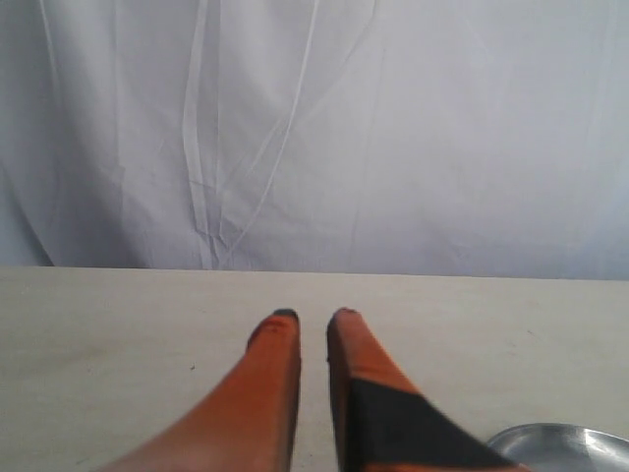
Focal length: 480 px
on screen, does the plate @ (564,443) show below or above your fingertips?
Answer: below
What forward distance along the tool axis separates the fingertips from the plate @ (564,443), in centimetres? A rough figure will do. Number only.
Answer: 17
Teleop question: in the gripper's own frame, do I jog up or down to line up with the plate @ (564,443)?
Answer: down
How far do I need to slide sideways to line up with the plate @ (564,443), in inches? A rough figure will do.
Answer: right 7
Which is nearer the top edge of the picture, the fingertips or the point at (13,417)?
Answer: the fingertips
